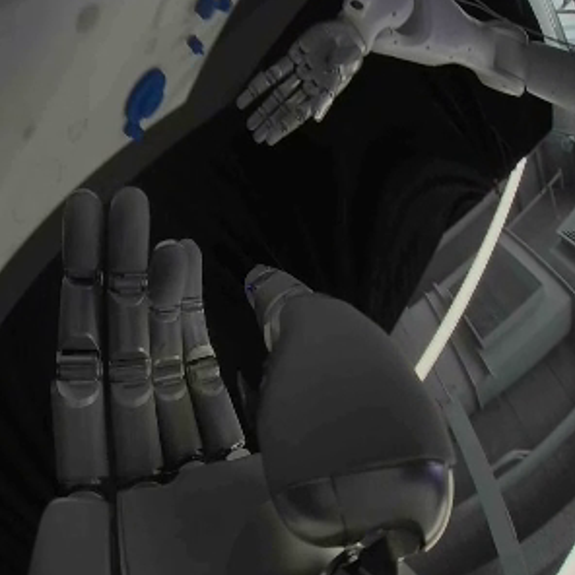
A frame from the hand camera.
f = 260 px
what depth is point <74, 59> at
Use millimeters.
115 mm
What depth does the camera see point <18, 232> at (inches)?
7.0 in
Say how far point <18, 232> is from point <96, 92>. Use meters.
0.145 m
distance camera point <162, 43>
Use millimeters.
219 mm
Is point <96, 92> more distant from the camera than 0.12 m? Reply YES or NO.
YES
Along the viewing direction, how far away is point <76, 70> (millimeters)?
125 mm
